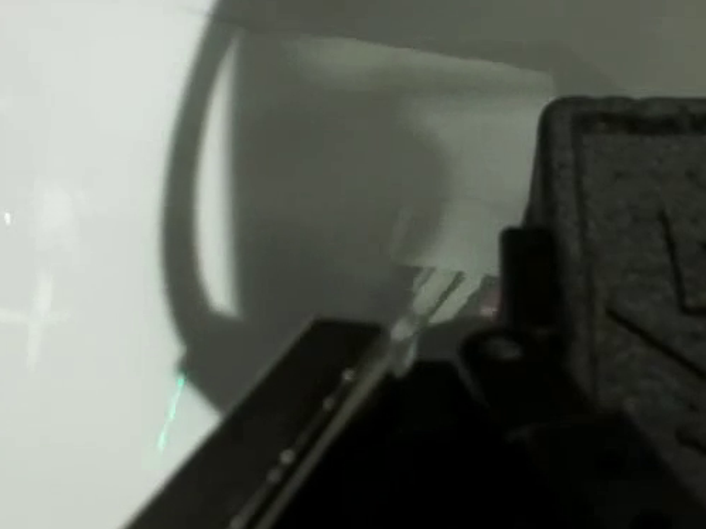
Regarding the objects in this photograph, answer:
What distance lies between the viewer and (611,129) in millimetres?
173

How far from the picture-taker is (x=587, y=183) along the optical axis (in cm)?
16.7

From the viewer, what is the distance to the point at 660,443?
14.2 centimetres

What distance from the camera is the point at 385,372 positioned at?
121 mm

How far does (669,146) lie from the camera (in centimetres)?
17.0
